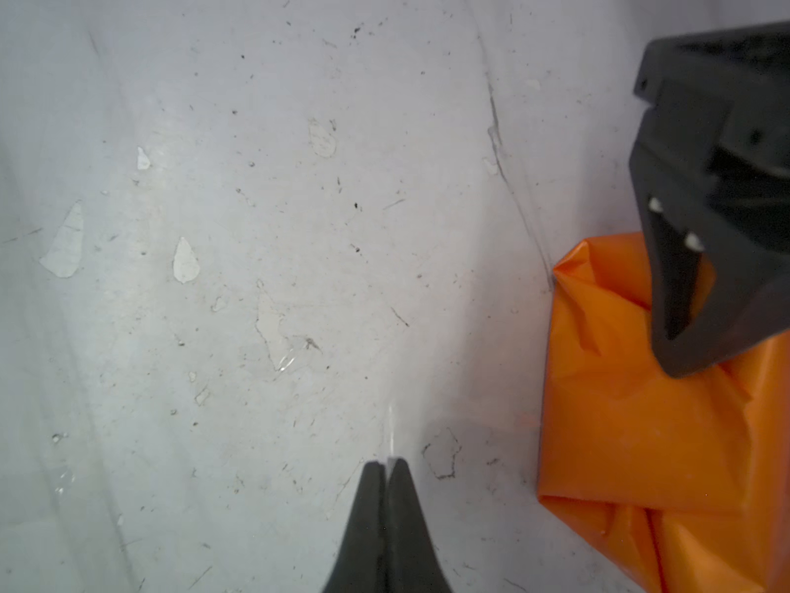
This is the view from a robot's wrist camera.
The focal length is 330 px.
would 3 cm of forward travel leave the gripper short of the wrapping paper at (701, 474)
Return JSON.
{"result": false}
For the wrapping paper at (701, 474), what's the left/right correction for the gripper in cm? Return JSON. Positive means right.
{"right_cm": 10.9}
